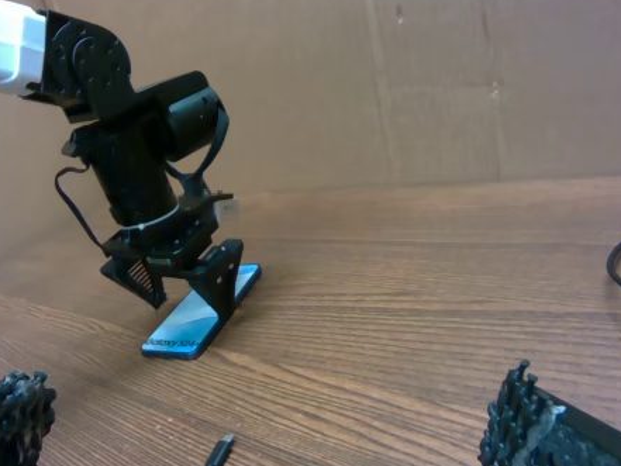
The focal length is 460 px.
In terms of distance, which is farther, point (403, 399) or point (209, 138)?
point (209, 138)

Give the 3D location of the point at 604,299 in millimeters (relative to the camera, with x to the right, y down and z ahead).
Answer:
(227, 51, 370)

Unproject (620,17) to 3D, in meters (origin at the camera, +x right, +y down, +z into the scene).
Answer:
(0.309, -0.216, 0.479)

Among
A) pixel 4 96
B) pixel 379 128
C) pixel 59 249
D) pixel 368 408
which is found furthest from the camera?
pixel 4 96

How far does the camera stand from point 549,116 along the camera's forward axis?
54.8cm

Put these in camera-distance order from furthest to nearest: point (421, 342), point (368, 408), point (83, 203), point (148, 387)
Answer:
point (83, 203), point (148, 387), point (421, 342), point (368, 408)

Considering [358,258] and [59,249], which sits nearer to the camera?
[358,258]

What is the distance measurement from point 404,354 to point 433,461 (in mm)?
97

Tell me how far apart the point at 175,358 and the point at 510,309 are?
0.307 meters

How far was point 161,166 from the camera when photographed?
0.391m

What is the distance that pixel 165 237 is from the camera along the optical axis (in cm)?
40.0

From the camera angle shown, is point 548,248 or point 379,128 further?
point 379,128

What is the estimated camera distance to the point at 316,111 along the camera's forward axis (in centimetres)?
70.0

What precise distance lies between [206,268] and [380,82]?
0.381 metres

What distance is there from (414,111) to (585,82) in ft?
0.631

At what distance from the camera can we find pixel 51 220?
1.011 metres

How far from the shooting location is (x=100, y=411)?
1.304ft

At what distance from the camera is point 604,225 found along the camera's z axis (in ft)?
1.501

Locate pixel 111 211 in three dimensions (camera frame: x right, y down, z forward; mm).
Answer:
(-176, -19, 392)

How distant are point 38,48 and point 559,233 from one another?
0.482 meters

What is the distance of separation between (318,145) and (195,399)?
457 mm

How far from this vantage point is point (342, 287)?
47.8cm

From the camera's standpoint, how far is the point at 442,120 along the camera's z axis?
0.612 meters
